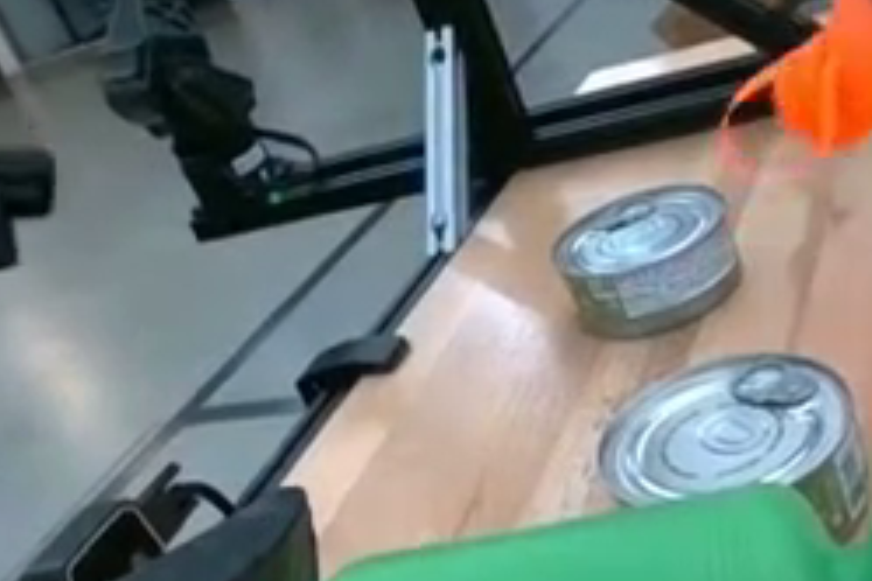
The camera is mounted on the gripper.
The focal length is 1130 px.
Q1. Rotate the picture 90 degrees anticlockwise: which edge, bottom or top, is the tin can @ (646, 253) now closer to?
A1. top

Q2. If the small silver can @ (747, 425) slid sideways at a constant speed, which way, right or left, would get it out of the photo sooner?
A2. right

